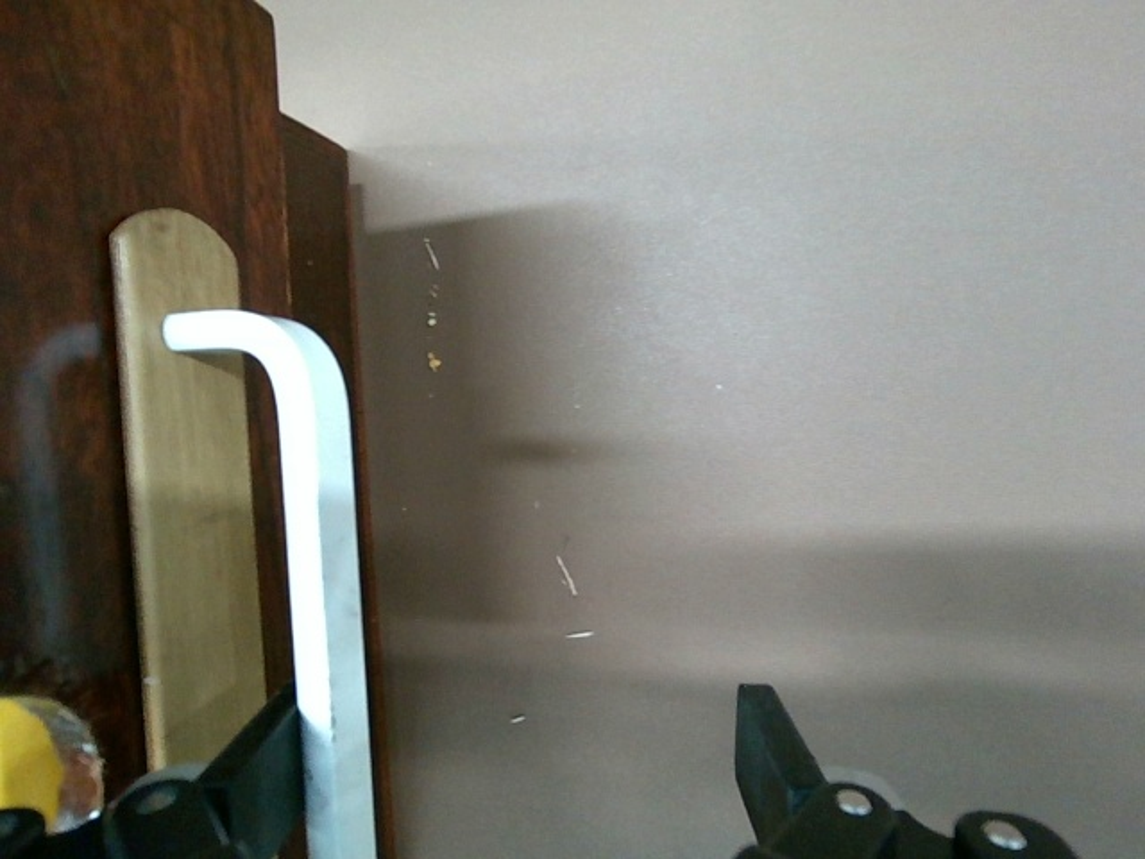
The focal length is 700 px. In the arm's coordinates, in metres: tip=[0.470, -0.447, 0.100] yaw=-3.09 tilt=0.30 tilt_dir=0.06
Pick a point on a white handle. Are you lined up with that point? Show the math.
White handle: pixel (299, 365)
Going straight down, the gripper lands at: (635, 571)
Error right in the picture ≈ -0.030 m
Error up in the picture ≈ 0.080 m
Picture right, in the arm's axes = (cos(yaw), sin(yaw)) = (cos(-3.09), sin(-3.09)) = (-0.999, -0.052)
Picture up, in the arm's axes = (-sin(yaw), cos(yaw)) = (0.052, -0.999)
Move = error right × picture right + error up × picture up = -0.030 × (-0.999, -0.052) + 0.080 × (0.052, -0.999) = (0.034, -0.078) m
Goal = tip + move = (0.470, -0.447) + (0.034, -0.078) = (0.504, -0.525) m
Distance to move = √(0.034² + (-0.078)²) = 0.085 m
Lined up (within 0.02 m)? 0.085 ≥ 0.02, so no
